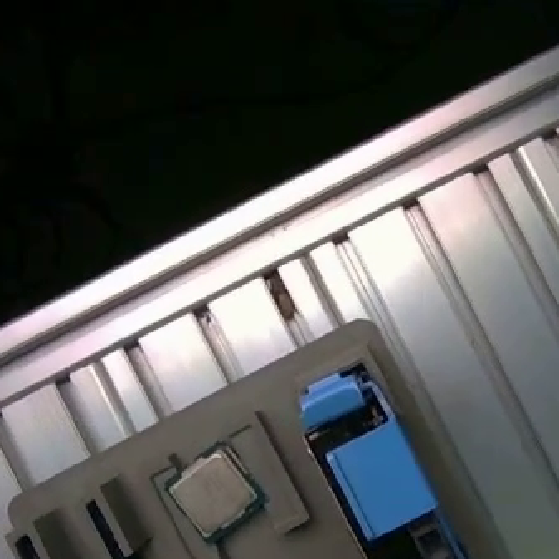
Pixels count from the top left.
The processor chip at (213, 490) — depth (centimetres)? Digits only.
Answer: 31.1
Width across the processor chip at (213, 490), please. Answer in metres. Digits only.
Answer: 0.034
